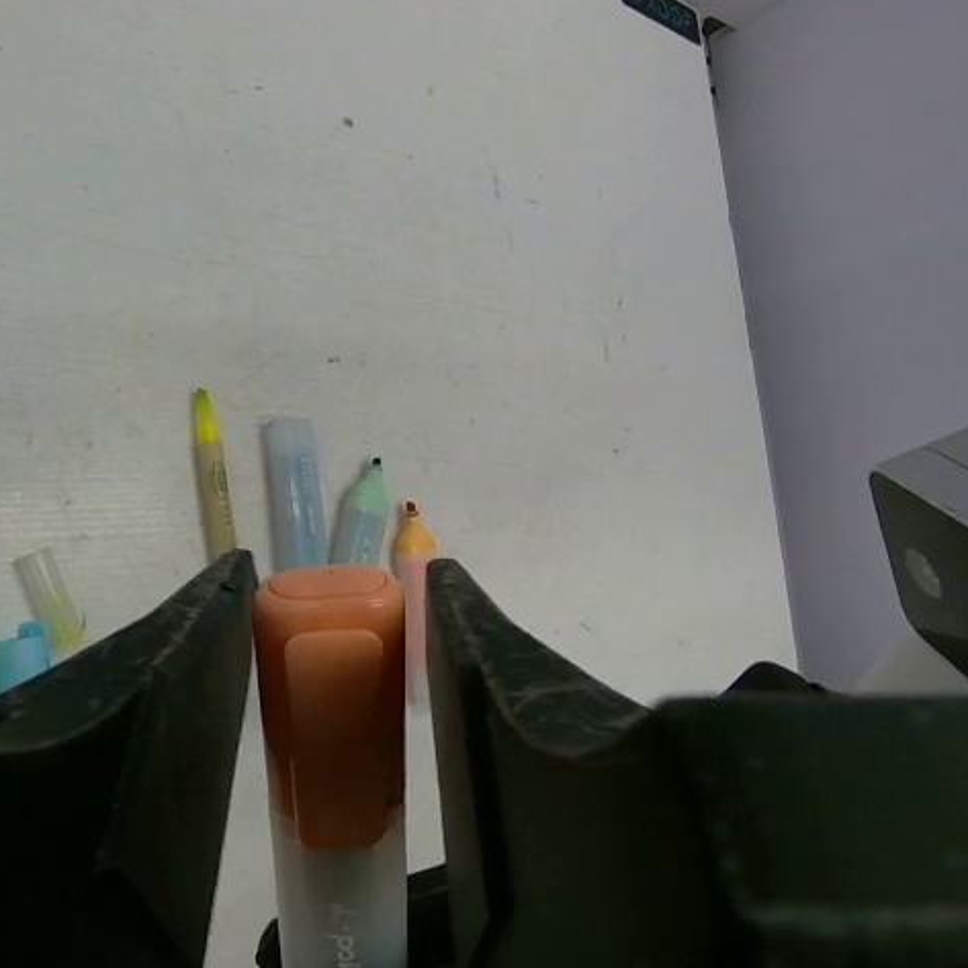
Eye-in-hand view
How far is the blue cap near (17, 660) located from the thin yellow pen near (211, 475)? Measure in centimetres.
Roughly 11.2 centimetres
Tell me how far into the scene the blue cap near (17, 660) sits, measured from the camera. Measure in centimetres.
Roughly 29.3 centimetres
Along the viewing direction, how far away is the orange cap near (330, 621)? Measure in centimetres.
Roughly 12.0 centimetres
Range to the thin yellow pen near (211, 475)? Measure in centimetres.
Roughly 35.9 centimetres
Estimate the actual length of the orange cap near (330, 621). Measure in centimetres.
Roughly 4.8 centimetres
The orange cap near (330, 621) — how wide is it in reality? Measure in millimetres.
Roughly 22 millimetres
